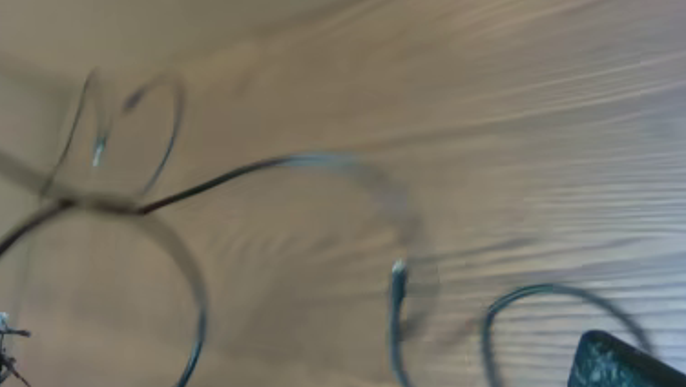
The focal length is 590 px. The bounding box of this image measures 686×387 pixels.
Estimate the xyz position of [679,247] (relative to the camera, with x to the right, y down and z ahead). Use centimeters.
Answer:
(20.8, 3.2, 39.4)

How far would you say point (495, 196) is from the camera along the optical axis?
0.476 meters

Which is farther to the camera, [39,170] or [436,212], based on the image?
[39,170]

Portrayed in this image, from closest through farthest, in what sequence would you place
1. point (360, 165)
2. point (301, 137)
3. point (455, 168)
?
point (455, 168) → point (360, 165) → point (301, 137)

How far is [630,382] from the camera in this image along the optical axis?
3.37 inches

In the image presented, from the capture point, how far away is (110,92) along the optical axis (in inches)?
36.24

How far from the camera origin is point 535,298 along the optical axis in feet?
1.449

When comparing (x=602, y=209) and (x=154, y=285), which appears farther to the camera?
(x=154, y=285)

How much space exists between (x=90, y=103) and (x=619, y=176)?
2.704ft

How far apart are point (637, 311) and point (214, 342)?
1.342 feet

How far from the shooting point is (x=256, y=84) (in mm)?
690

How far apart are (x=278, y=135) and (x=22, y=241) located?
1.907ft

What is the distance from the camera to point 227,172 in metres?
0.688

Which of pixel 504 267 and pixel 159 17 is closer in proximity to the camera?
pixel 504 267

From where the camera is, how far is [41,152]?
98.7cm

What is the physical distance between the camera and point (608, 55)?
1.457 feet

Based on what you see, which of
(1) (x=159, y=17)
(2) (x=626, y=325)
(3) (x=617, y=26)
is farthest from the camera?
(1) (x=159, y=17)

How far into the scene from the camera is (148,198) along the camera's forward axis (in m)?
0.781

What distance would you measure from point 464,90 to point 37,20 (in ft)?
1.896

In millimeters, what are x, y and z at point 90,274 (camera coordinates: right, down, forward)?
(-363, 116, 830)

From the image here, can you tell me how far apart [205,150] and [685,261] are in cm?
51.5

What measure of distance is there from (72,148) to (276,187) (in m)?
0.513

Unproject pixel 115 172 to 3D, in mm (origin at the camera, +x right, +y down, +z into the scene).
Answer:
(-337, -31, 849)
